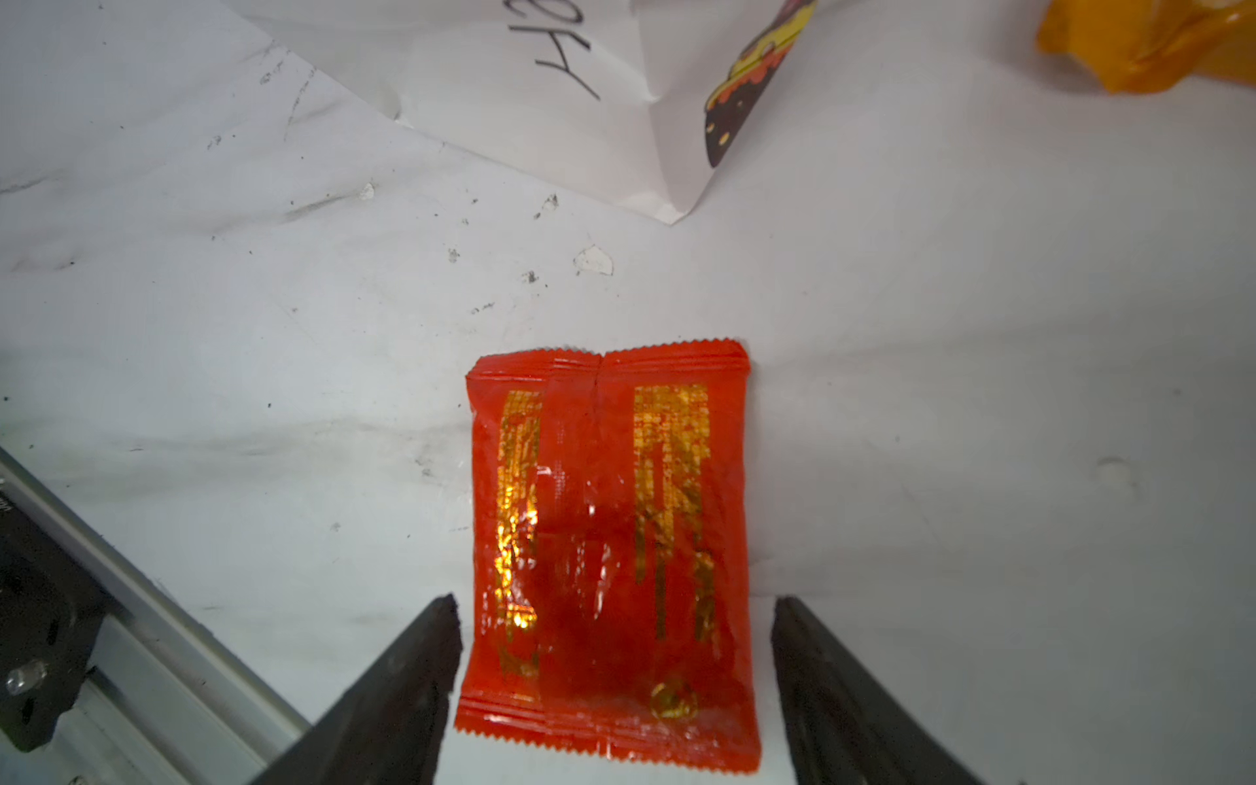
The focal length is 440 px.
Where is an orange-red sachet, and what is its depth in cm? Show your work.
Location: (608, 666)
Opposite edges: (473, 563), (746, 556)
Span in the image = sqrt((746 - 473)**2 + (563 - 556)**2) = 273 px
True span ~ 7.4 cm
Distance = focal length * true span / span in the image = 440 * 7.4 / 273 = 11.9 cm
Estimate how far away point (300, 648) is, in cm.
16.0
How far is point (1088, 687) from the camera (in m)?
0.10
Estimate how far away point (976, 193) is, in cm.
10.9
